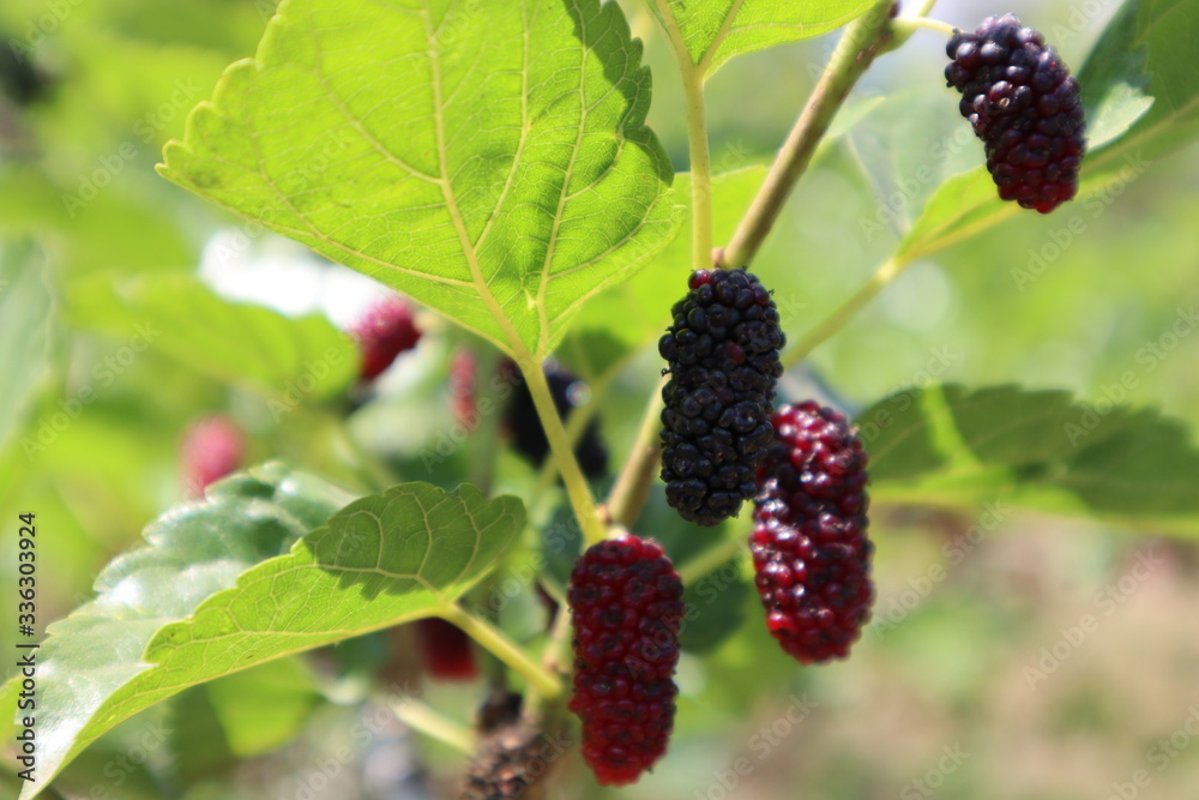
What's the biggest dimension of the small unripe berry at pixel <625, 654>, in centimetres? Use a full sentence.
Measured along its longest side, the small unripe berry at pixel <625, 654> is about 2.4cm.

What's the biggest dimension of the green stem at pixel <564, 453>, in centimetres? Use a full sentence.
Measured along its longest side, the green stem at pixel <564, 453> is about 1.9cm.

What's the biggest dimension of the dark red mulberry at pixel <812, 535>, in centimetres? Use a full sentence.
Measured along its longest side, the dark red mulberry at pixel <812, 535> is about 2.5cm.

Looking at this photo, is the small unripe berry at pixel <625, 654> or the green leaf at pixel <218, 332> farther from where the picture was taken? Use a full sentence.
Of the pair the small unripe berry at pixel <625, 654> and the green leaf at pixel <218, 332>, the one farther out is the green leaf.

